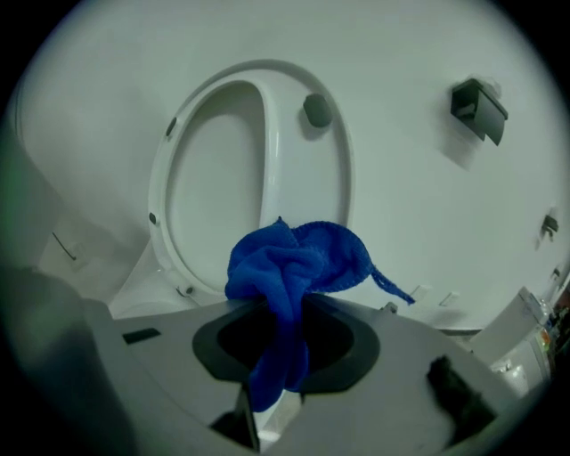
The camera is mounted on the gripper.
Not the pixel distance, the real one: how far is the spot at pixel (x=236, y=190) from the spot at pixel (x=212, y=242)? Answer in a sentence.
The distance is about 3.7 inches.

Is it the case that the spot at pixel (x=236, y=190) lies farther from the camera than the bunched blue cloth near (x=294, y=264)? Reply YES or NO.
YES

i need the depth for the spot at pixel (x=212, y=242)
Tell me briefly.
Around 7.6 inches.

